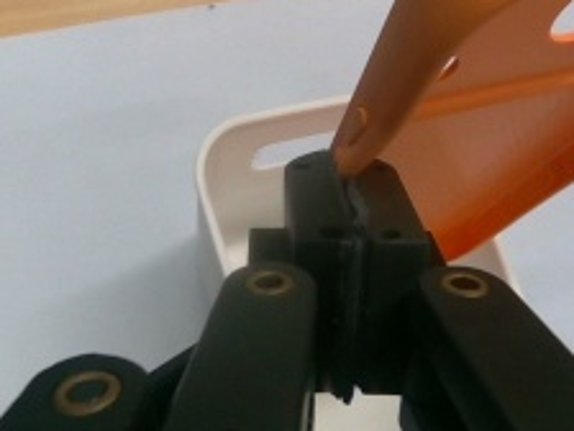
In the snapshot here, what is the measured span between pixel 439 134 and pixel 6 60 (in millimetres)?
231

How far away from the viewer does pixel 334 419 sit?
249 millimetres

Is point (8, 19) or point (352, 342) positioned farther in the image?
point (8, 19)

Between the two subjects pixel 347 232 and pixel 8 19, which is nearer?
pixel 347 232

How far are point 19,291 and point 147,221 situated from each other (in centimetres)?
6.3

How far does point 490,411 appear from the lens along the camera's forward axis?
0.193 feet

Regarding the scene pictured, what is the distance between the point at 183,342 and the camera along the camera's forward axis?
0.249 m

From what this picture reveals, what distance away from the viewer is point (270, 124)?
193 millimetres

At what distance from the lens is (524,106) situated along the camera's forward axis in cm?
13.1

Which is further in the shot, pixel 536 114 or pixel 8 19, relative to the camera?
pixel 8 19

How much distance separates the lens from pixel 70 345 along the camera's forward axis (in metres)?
0.239

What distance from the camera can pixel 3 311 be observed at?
0.238m

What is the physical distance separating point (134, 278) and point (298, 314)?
19.3 centimetres

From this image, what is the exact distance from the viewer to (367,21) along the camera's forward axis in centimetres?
32.4

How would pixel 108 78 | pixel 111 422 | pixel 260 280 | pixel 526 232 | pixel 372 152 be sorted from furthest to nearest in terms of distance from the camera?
pixel 526 232 → pixel 108 78 → pixel 372 152 → pixel 260 280 → pixel 111 422

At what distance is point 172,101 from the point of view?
0.285 m

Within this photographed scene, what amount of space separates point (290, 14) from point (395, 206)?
0.243 metres

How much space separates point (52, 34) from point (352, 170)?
229 millimetres

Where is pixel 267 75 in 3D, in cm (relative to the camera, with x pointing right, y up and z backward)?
(-1.0, 7.3, -30.0)

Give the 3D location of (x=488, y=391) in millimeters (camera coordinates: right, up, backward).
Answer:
(22, -19, -60)

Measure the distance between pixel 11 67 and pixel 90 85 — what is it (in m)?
0.037

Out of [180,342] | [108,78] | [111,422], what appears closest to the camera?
[111,422]

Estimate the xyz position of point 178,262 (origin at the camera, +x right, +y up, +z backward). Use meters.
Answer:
(-0.051, -0.022, -0.260)
